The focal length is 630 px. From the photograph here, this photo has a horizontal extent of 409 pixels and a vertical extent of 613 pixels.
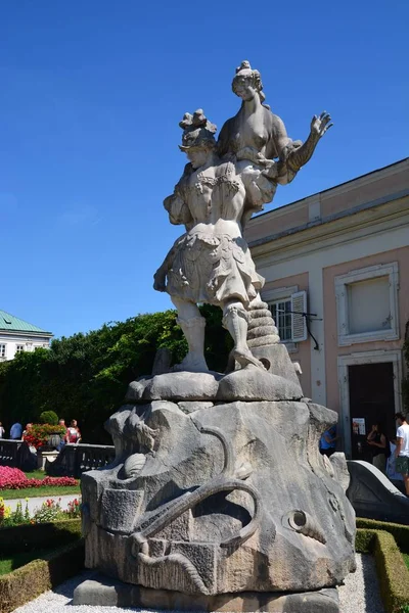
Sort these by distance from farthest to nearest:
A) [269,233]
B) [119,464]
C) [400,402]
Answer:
[269,233] > [400,402] > [119,464]

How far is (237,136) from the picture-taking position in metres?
6.07

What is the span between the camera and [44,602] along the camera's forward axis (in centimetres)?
456

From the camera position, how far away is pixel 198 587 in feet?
13.0

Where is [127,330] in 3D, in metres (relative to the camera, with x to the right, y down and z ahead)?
(-3.11, 0.97, 25.22)

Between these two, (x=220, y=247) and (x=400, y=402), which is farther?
(x=400, y=402)

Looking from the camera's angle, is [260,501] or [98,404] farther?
[98,404]

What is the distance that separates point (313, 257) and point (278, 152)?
14722 millimetres

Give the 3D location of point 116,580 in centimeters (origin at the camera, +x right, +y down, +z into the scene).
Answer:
(-62, 193, 439)

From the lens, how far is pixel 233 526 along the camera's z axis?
414 cm

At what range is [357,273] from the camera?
19.0 meters

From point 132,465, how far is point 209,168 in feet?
9.57

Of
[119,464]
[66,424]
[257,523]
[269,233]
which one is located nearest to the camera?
[257,523]

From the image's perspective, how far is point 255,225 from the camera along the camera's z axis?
23.0 m

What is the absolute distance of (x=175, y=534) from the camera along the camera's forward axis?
418 cm

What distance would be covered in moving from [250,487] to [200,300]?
1.98 m

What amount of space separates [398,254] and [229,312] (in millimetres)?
13656

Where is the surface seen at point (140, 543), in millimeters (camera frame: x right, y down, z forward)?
(-426, 1580, 4172)

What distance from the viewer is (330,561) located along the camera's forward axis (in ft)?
13.6

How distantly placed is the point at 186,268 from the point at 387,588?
10.0 ft

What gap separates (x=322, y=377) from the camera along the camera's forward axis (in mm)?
19484

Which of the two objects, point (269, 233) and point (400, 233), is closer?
point (400, 233)

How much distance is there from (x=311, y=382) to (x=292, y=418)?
50.4 feet
